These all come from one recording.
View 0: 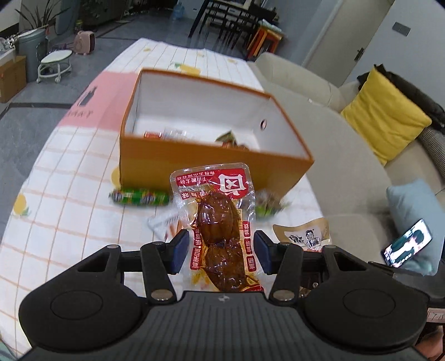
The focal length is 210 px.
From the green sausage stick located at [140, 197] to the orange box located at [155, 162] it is 0.061 m.
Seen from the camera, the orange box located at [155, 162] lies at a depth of 0.252 m.
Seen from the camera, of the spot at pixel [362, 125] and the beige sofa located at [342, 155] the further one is the spot at pixel [362, 125].
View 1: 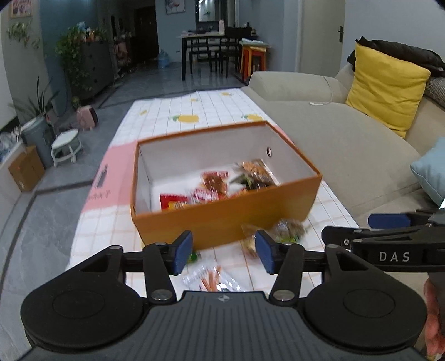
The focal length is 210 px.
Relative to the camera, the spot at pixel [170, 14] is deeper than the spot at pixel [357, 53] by 2.702 m.
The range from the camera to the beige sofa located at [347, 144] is 0.610 m.
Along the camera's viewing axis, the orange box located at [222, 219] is 0.294 m out.
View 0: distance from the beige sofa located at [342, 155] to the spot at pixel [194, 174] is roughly 0.677 m
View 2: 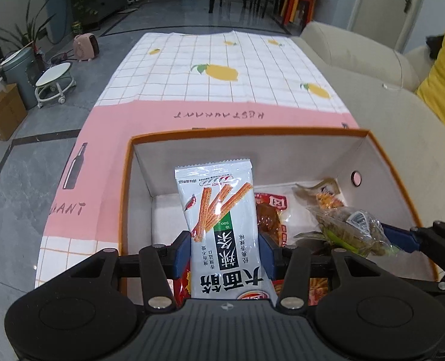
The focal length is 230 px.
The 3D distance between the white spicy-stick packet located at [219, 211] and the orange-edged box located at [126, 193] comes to 0.084 m.
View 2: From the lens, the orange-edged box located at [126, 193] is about 0.179 m away.
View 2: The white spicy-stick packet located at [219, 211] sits 0.155 m from the camera.
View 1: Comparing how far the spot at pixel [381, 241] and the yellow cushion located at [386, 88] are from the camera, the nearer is the spot at pixel [381, 241].
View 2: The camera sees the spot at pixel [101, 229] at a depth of 0.262 m.
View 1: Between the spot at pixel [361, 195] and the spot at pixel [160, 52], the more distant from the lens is the spot at pixel [160, 52].
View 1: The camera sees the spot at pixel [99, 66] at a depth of 2.514 m.
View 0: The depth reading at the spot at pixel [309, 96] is 0.980 m.
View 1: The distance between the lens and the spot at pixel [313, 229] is 0.363 m.
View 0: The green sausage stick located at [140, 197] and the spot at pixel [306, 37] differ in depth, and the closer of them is the green sausage stick located at [140, 197].
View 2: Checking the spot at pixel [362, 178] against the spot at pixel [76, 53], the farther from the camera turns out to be the spot at pixel [76, 53].
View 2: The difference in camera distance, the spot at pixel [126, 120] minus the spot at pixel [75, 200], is 0.102 m.
